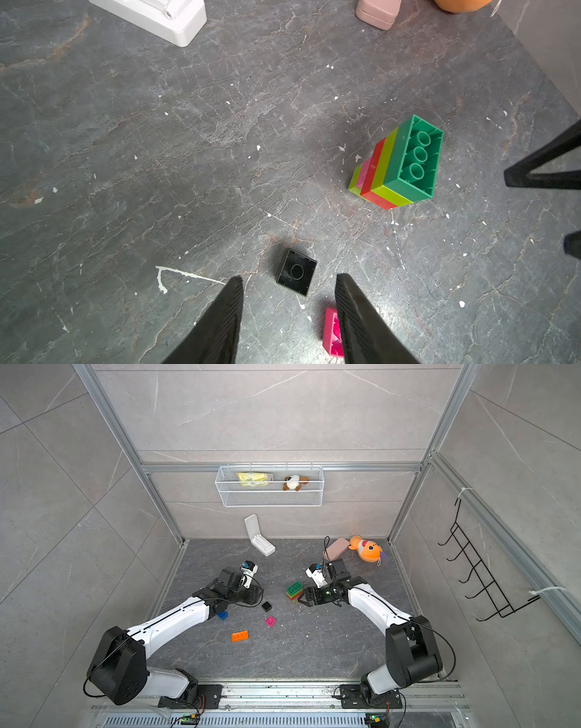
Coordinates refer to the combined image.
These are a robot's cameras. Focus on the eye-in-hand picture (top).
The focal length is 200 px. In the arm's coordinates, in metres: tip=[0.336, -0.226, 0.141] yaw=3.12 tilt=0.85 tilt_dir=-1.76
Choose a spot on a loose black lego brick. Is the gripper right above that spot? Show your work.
Loose black lego brick: at (295, 272)
Spot straight below the gripper: (266, 271)
Gap right in the image ≈ 0.027 m
Gap up in the image ≈ 0.001 m
Image right, in the arm's axes = (cos(yaw), sin(yaw)) = (cos(3.12), sin(3.12)) = (-1.000, 0.022)
Image up, in the arm's axes = (-sin(yaw), cos(yaw)) = (-0.022, -1.000)
Move = gap right · image right + gap up · image up = 0.027 · (-1.000, 0.022) + 0.001 · (-0.022, -1.000) = (-0.027, 0.000) m
Goal = tip + move = (0.336, -0.226) + (-0.027, 0.000) = (0.309, -0.226) m
Distance to move = √((-0.027)² + 0.000²) = 0.027 m
Lined up (within 0.02 m)? 0.027 ≥ 0.02, so no
